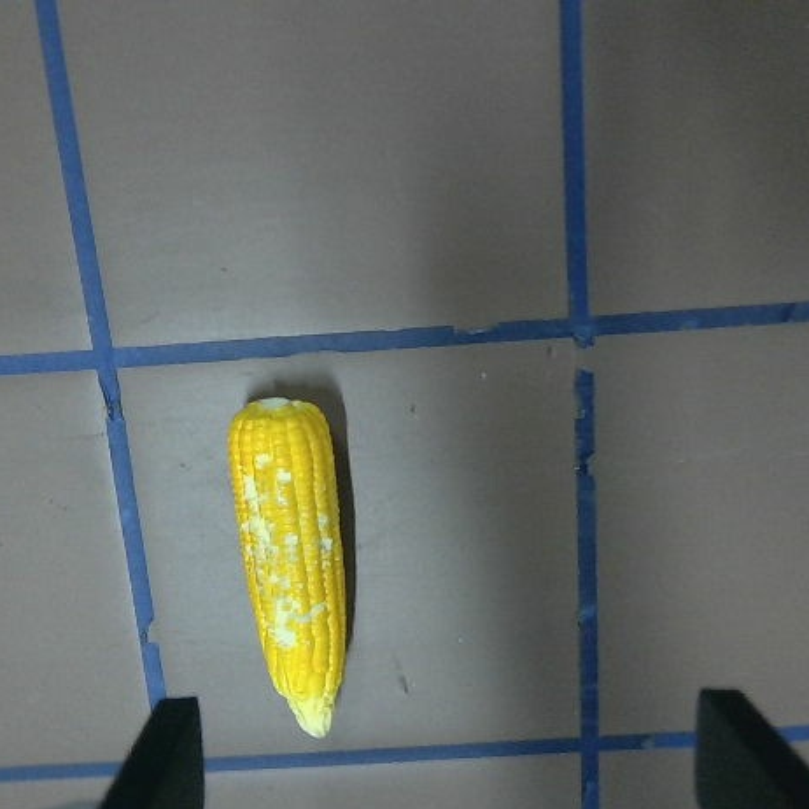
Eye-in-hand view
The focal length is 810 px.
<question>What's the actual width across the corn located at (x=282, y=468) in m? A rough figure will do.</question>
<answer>0.05 metres</answer>
